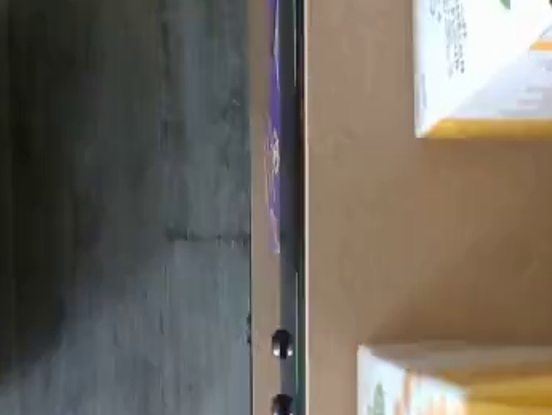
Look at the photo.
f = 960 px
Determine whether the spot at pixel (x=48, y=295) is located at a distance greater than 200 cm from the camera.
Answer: No
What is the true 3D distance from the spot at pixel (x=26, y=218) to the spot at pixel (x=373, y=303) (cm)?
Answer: 76.8 cm
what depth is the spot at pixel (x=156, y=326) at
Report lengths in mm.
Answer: 966 mm
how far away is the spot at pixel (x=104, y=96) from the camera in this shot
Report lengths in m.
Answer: 0.988 m
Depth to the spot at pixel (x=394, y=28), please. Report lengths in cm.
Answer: 26.0 cm
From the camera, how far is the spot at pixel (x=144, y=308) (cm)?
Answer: 96.8 cm
